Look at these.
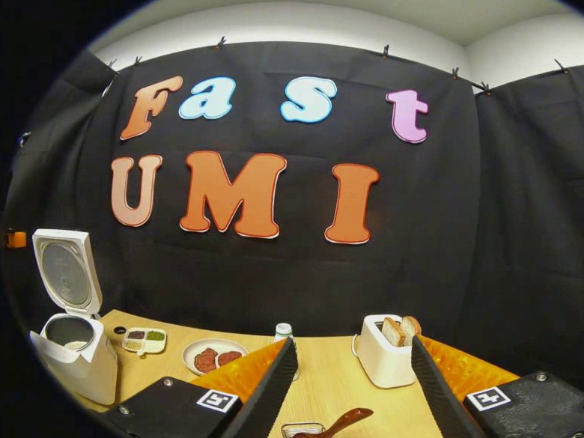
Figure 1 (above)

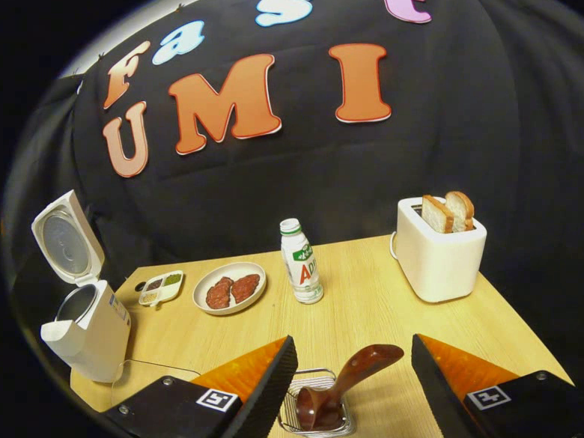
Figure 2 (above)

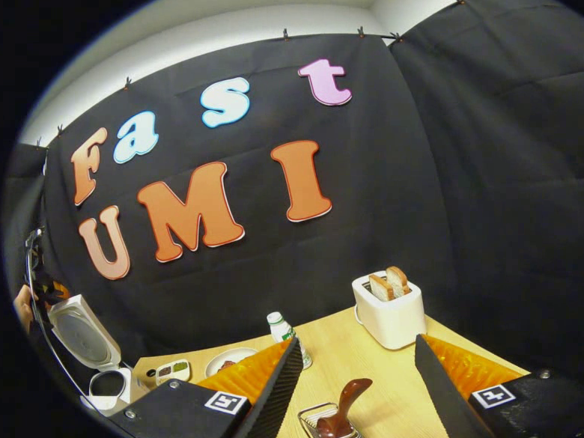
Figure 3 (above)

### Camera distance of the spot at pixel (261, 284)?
0.806 meters

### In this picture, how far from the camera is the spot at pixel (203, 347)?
0.800 meters

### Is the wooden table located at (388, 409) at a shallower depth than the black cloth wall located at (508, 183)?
yes

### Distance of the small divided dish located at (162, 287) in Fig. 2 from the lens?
0.665 meters

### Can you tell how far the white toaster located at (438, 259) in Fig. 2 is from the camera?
0.318 meters

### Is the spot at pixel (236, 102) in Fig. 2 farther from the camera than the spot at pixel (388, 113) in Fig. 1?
no

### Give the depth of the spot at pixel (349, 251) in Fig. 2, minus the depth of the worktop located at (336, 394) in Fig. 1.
0.224 meters

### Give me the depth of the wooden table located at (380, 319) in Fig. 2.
0.366 meters

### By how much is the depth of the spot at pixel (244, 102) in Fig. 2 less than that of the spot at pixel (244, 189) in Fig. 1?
0.170 meters

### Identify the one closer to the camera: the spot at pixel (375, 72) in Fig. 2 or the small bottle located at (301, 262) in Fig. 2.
the small bottle located at (301, 262) in Fig. 2

